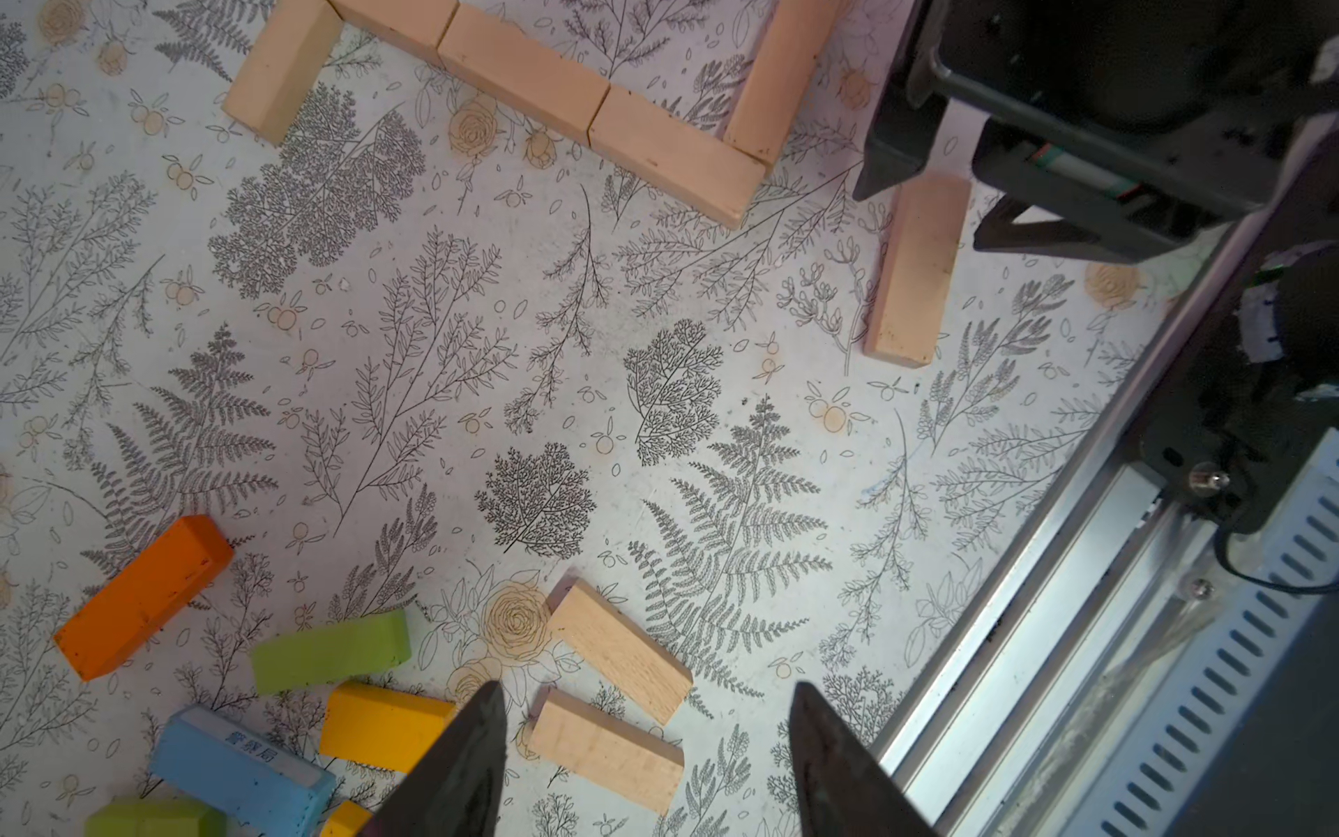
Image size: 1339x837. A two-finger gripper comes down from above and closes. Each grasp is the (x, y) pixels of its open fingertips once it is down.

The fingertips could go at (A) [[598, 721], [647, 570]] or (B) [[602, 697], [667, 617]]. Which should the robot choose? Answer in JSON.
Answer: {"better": "B", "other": "blocked"}

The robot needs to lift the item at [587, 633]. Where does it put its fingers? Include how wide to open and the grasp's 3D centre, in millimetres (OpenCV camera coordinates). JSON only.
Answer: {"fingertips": [[591, 686], [651, 605]], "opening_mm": 49, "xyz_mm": [-15, 101, 240]}

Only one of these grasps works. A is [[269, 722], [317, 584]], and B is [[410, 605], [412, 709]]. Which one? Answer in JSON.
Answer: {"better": "A", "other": "slips"}

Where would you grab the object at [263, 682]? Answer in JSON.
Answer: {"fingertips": [[315, 703], [319, 600]]}

